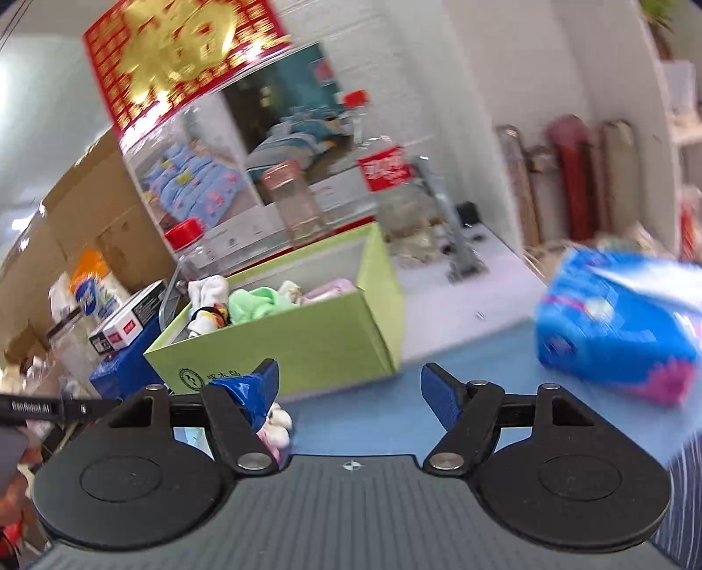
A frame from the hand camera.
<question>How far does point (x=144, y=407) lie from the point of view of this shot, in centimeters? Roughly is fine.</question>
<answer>7 cm</answer>
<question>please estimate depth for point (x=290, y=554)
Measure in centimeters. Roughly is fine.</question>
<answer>3 cm</answer>
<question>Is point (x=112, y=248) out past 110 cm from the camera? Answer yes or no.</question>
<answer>no</answer>
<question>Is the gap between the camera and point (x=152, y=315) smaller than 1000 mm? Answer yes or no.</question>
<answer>yes</answer>
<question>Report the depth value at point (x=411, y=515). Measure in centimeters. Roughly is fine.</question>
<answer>4 cm</answer>
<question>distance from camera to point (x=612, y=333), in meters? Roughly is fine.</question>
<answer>0.16 m</answer>
